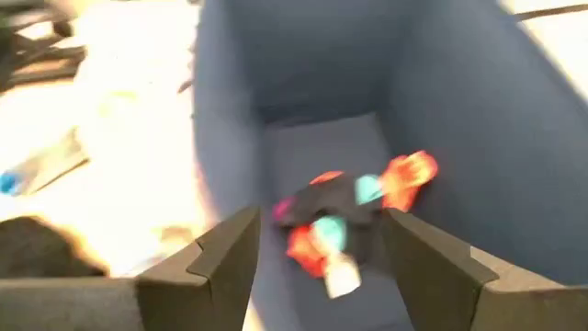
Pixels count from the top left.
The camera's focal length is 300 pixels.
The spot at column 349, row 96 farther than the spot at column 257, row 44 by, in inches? Roughly 4.2 in.
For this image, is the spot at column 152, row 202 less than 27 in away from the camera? yes
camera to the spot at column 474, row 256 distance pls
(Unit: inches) It's roughly 2.7 in from the lens.
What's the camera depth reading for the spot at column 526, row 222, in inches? 10.7 in.
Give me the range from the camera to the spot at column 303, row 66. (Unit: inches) I'd say 16.1 in.
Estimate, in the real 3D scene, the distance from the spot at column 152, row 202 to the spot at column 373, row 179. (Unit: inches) Somewhere around 12.9 in.
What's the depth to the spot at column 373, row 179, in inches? 16.9 in, roughly.
